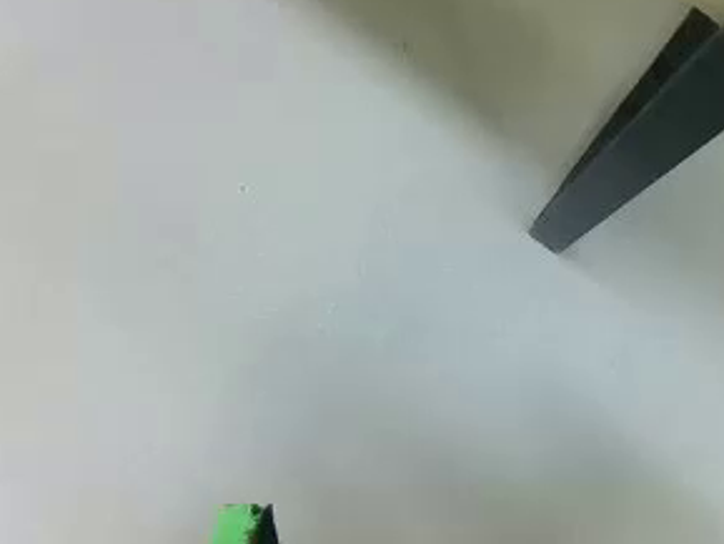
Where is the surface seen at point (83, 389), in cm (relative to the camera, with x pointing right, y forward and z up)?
(-8.1, 25.1, -3.4)

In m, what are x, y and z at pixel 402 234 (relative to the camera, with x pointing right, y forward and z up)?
(0.011, 0.255, 0.011)

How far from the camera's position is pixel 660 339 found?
0.250 meters

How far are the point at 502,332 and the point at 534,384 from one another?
1.8cm

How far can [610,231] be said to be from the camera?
0.254 m

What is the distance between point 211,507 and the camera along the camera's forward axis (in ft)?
0.808

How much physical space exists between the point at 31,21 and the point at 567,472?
212 millimetres

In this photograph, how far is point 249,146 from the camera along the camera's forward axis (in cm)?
25.8

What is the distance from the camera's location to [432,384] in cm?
25.0

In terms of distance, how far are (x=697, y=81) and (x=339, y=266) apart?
145mm

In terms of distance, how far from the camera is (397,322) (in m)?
0.252

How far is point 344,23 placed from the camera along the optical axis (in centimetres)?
26.3

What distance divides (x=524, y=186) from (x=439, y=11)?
59 millimetres

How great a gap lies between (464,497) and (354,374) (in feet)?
0.151

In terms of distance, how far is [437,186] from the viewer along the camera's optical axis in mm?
256

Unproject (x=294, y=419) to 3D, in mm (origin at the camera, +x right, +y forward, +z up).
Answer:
(-19, 249, -41)

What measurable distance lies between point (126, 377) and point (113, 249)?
0.037 meters

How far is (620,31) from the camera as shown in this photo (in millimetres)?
261
